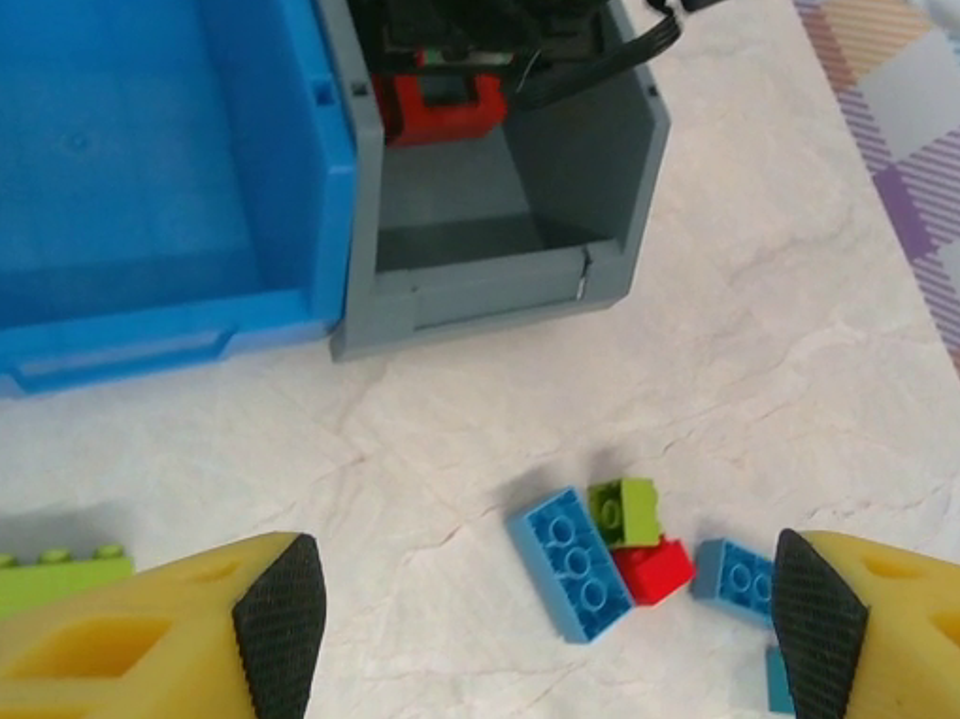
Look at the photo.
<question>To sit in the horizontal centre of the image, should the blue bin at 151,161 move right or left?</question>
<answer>right</answer>
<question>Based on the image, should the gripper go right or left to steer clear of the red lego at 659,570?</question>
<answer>left</answer>
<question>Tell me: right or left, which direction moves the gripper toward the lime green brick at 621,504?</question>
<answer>right</answer>
